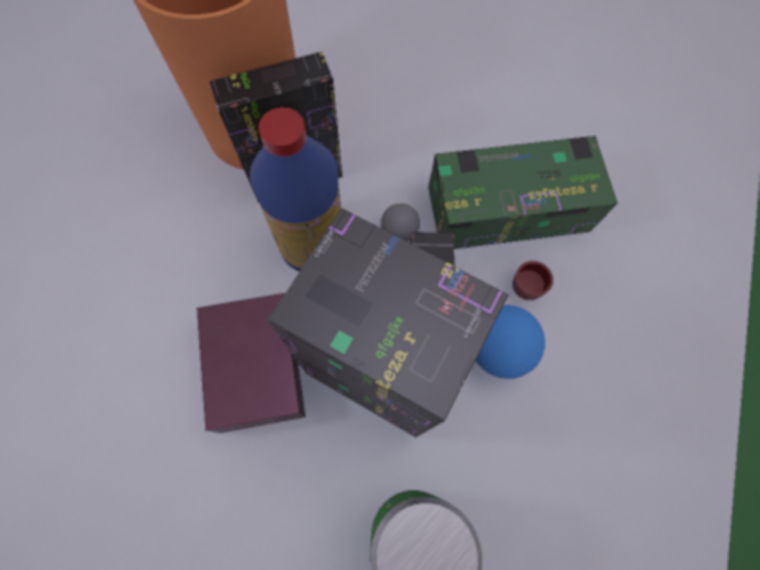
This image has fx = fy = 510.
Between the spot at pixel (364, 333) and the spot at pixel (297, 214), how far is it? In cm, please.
13.6 cm
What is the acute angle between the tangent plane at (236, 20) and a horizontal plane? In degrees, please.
90 deg
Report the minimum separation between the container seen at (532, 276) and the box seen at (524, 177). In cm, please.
3.0 cm
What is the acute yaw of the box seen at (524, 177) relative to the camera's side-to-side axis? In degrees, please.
8 deg
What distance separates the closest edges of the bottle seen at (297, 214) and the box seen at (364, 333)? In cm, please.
3.9 cm
